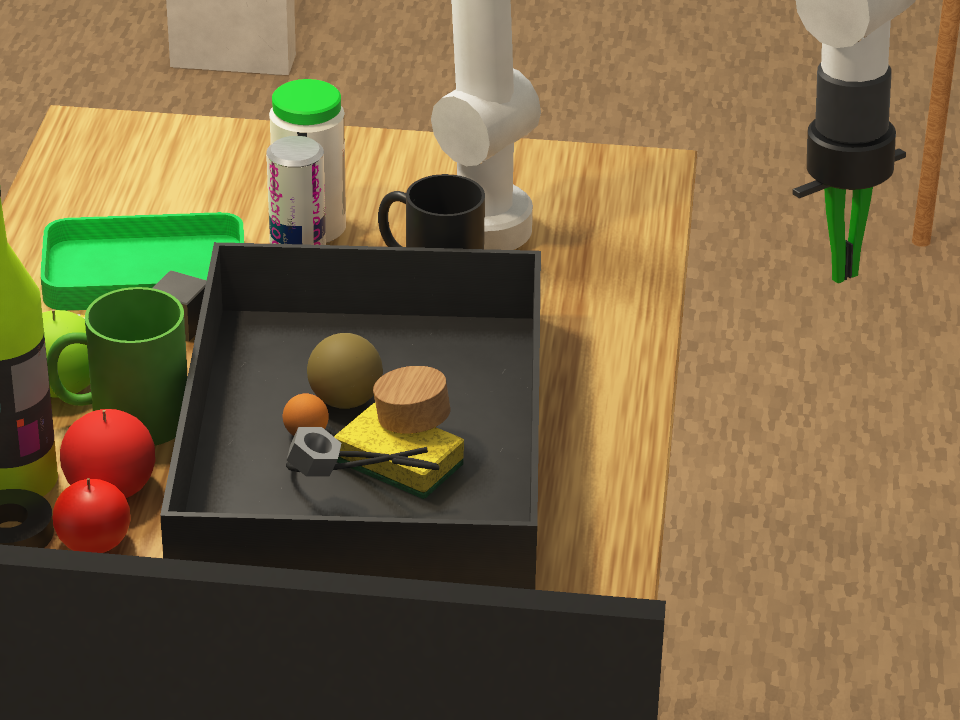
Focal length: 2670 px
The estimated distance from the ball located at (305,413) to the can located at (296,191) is twenty-six centimetres.
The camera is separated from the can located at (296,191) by two hundred forty-seven centimetres.
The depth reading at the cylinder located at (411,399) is two hundred twenty-seven centimetres.
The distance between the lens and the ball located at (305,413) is two hundred thirty centimetres.
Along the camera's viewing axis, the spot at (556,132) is four hundred thirty-two centimetres out.
